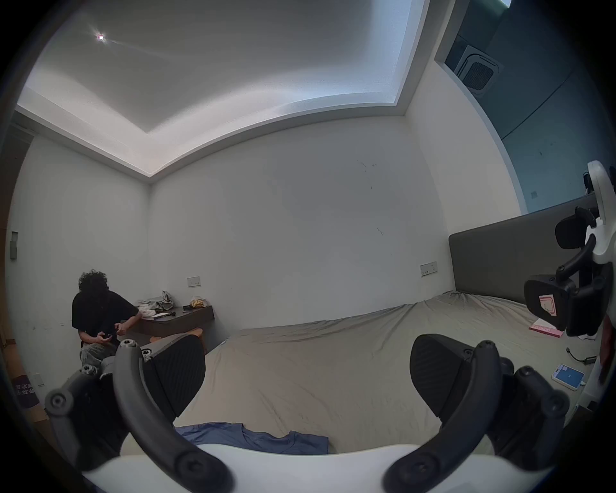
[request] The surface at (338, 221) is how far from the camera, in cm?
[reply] 147.7 centimetres
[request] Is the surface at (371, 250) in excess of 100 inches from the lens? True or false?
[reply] false
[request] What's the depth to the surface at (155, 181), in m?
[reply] 1.746 metres
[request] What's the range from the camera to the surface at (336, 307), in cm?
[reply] 142.4 centimetres
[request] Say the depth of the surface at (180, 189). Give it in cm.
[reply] 170.1 centimetres
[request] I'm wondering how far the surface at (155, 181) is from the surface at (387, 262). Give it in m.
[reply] 2.868 metres
